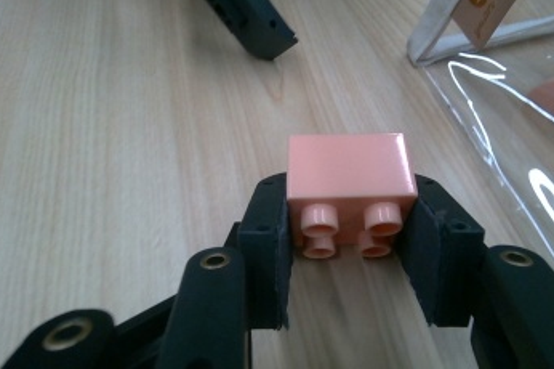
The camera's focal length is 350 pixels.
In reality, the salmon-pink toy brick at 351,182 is 1.2 inches wide.
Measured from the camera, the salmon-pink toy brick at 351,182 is 3.2 inches away.
